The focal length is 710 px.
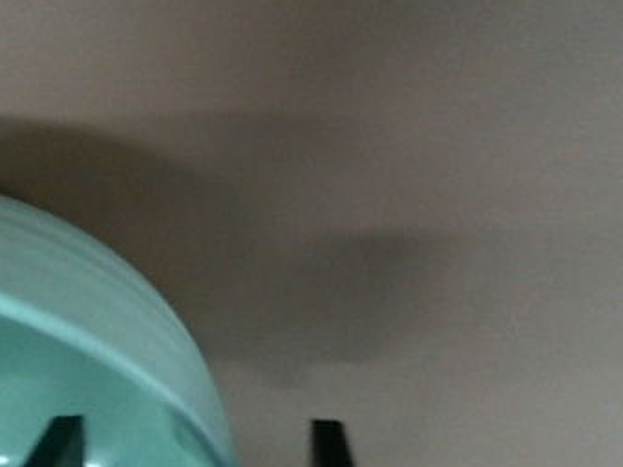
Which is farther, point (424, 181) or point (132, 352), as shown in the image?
point (424, 181)

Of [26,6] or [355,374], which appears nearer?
[26,6]

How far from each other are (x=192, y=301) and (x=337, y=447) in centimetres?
4.9

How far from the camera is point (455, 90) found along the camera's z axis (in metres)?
0.143

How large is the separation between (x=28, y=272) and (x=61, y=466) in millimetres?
53

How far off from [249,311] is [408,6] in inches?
3.17

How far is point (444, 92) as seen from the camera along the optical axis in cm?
14.3

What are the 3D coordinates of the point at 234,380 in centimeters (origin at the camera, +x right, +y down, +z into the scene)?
(-2.0, 3.8, 18.6)

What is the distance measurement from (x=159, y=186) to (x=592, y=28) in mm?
92

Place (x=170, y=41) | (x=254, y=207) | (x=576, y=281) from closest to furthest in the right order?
(x=170, y=41) < (x=254, y=207) < (x=576, y=281)

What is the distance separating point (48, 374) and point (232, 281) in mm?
51

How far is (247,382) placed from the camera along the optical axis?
0.187 metres

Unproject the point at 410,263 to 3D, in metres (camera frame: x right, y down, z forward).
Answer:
(0.023, 0.007, 0.168)

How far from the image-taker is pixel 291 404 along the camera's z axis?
0.194m

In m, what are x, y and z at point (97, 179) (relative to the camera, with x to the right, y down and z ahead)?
(-0.046, -0.011, 0.147)

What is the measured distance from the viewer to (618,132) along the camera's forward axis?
0.499ft

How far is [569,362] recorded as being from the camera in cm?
19.3

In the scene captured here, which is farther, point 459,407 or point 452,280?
point 459,407

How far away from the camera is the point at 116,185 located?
148mm

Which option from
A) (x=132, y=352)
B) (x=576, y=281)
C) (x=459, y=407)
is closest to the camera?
(x=132, y=352)

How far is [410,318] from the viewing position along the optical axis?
0.178 meters

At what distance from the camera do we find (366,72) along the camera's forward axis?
13.8cm

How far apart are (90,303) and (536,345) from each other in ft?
0.404
